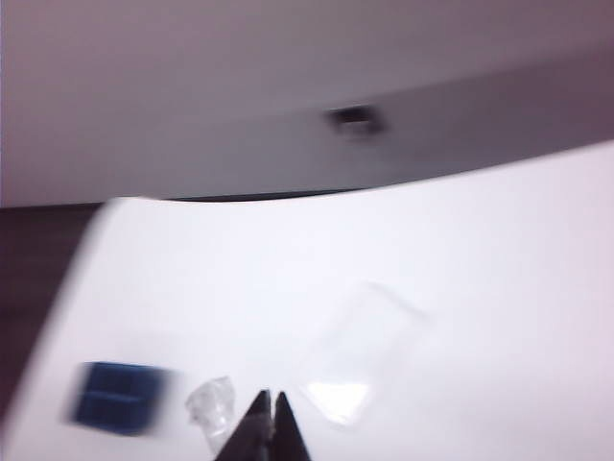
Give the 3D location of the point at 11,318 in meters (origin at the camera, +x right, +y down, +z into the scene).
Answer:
(-1.413, 0.418, 2.050)

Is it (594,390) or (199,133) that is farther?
(199,133)

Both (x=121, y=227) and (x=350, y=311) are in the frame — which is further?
(x=121, y=227)

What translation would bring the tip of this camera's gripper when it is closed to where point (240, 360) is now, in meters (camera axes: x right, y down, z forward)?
(-0.063, 0.094, 0.340)

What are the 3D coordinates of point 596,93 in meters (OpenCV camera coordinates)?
(0.462, -0.220, 0.712)

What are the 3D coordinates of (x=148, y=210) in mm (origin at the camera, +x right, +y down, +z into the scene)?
(-241, -27, 642)

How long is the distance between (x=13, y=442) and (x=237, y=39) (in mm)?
698

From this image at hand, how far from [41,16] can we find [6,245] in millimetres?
2024

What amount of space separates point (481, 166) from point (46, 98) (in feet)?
3.56

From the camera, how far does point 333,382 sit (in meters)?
0.38

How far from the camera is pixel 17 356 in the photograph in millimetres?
1886

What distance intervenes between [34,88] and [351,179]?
0.83 meters

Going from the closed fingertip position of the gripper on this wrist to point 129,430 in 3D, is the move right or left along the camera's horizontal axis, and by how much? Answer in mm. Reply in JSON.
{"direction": "left", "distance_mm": 173}

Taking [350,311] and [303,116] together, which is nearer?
[350,311]

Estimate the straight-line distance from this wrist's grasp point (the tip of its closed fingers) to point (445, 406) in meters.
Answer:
0.27

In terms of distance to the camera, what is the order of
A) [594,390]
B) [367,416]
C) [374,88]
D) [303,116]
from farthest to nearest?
[303,116] → [374,88] → [367,416] → [594,390]

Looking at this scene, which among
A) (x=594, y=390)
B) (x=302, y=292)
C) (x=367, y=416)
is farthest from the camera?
(x=302, y=292)

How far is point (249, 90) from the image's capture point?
90.7cm

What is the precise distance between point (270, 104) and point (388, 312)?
0.68m

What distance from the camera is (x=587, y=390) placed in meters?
0.28

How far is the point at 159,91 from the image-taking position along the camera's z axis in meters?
0.98

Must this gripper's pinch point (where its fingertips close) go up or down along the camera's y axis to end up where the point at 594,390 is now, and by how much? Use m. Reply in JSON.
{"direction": "down", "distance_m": 0.066}

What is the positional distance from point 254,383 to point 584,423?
26.8cm

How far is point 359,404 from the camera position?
356 mm

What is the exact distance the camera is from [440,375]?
1.091 feet

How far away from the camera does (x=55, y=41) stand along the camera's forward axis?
893 mm

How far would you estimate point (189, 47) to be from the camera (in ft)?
2.70
